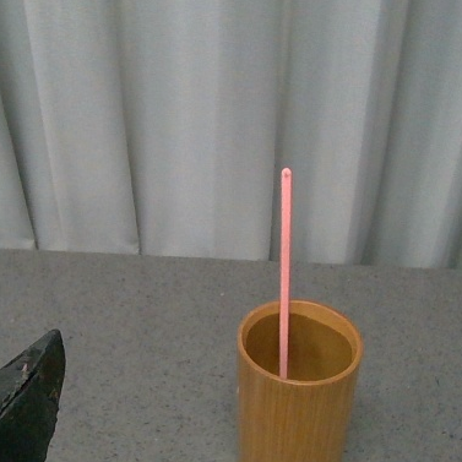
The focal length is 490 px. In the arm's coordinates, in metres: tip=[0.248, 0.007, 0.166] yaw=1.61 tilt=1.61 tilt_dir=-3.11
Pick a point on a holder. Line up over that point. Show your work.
Holder: pixel (299, 405)
Where the gripper would land: below the image
Offset right in the image ≈ 0.039 m
Offset up in the image ≈ 0.139 m
Image right, in the arm's axes = (cos(yaw), sin(yaw)) = (cos(1.61), sin(1.61)) = (-0.039, 0.999)
Image up, in the arm's axes = (-sin(yaw), cos(yaw)) = (-0.999, -0.039)
Move = offset right * image right + offset up * image up = 0.039 * (-0.039, 0.999) + 0.139 * (-0.999, -0.039) = (-0.140, 0.034) m
New position = tip + move = (0.248, 0.007) + (-0.140, 0.034) = (0.108, 0.041) m
Length of the move = sqrt((-0.140)^2 + 0.034^2) = 0.144 m
Lined up before moving (within 0.02 m)? 0.144 >= 0.02, so no
